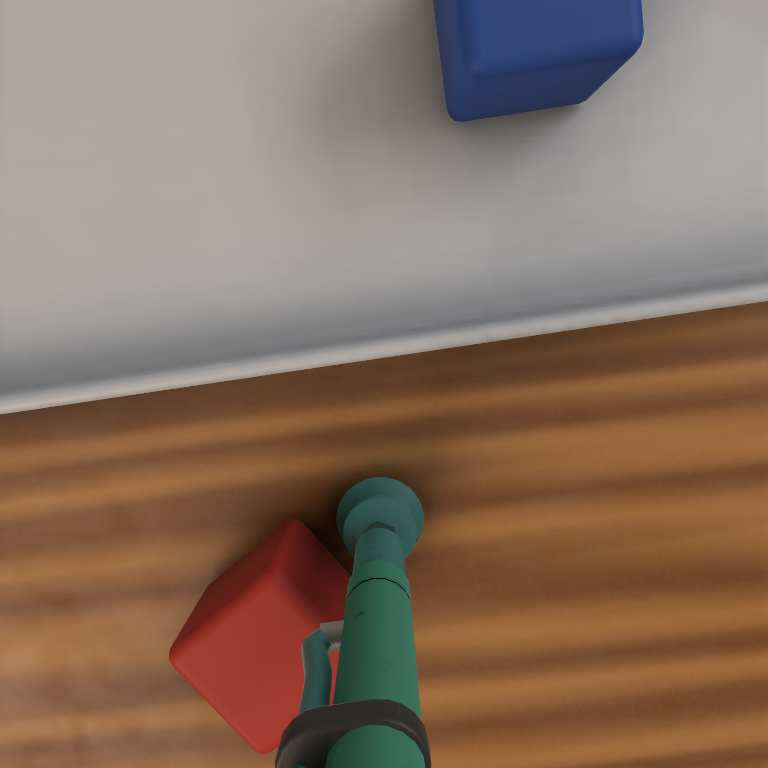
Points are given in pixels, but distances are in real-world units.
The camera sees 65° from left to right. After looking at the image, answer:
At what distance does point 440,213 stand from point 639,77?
83 mm

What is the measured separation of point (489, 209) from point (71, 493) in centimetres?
19.4

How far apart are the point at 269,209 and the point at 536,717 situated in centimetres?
23.1

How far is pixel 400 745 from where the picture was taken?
0.10 metres

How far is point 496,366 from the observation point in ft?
0.75

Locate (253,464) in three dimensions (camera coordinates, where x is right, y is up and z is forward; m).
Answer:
(-0.051, -0.032, 0.235)

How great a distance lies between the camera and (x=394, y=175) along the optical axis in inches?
8.39

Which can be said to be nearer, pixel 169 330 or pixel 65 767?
pixel 169 330

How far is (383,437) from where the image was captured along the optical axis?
0.766 ft

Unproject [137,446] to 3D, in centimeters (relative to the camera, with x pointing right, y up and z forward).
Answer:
(-9.6, -2.4, 23.4)

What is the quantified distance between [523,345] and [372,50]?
0.12 metres

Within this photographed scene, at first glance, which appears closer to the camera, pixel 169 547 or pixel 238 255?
pixel 238 255

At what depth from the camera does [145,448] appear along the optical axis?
23.4 centimetres

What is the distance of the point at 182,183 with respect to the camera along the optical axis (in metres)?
0.21

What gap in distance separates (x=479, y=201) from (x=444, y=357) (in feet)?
0.19

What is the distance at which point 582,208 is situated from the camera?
215 mm

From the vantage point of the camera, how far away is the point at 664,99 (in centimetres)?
21.0

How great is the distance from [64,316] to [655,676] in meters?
0.27

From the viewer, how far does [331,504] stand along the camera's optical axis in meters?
0.24

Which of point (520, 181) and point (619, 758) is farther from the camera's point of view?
point (619, 758)

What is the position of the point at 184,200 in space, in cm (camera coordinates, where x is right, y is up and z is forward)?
(-7.1, 6.6, 21.4)
